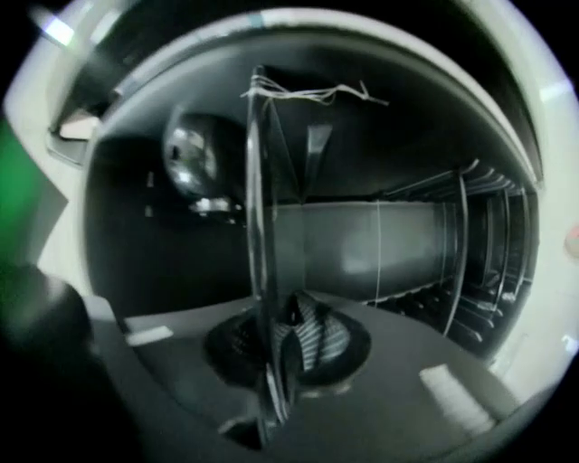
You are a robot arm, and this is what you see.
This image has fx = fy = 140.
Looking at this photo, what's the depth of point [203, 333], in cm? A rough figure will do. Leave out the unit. 5
